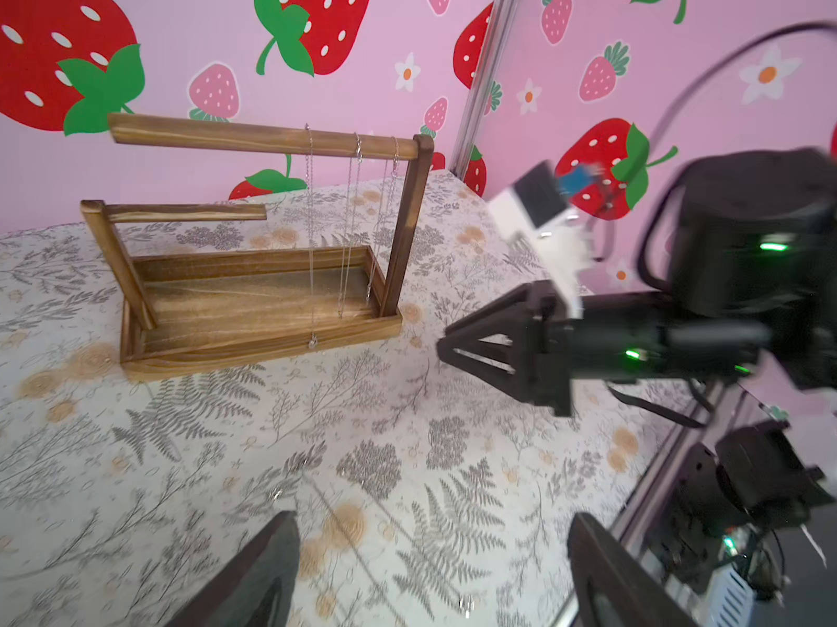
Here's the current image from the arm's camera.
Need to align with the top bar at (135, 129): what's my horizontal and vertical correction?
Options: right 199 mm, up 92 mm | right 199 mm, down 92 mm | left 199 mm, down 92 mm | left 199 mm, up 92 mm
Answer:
left 199 mm, up 92 mm
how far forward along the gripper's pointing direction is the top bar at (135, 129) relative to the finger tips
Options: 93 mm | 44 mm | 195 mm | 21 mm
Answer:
195 mm
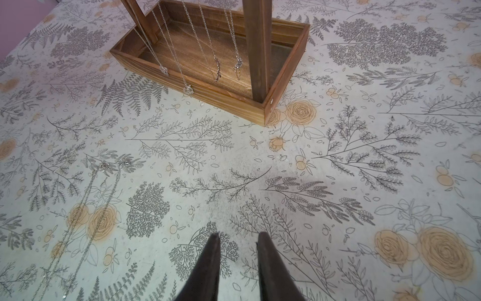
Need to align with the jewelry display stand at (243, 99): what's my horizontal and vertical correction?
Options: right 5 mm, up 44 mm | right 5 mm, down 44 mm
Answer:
right 5 mm, up 44 mm
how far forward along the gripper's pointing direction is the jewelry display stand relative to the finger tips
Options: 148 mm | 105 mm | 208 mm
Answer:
148 mm
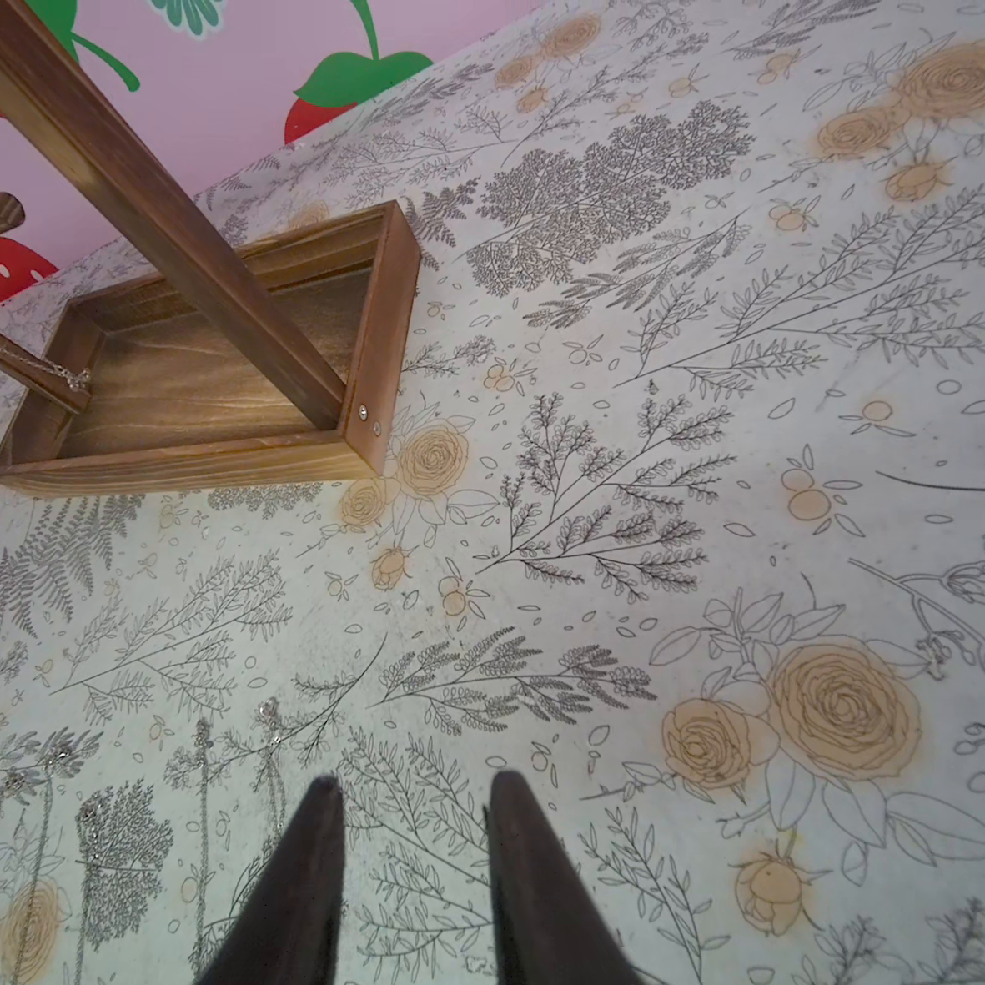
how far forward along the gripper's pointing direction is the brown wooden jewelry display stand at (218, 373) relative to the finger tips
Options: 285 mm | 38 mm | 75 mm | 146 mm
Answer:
285 mm
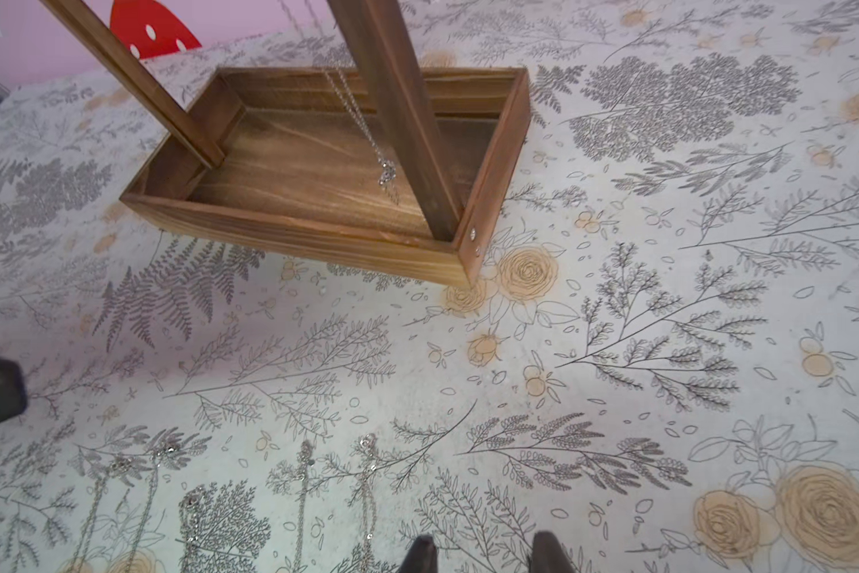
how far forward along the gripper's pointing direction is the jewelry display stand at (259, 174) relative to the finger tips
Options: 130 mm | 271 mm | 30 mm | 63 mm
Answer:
271 mm
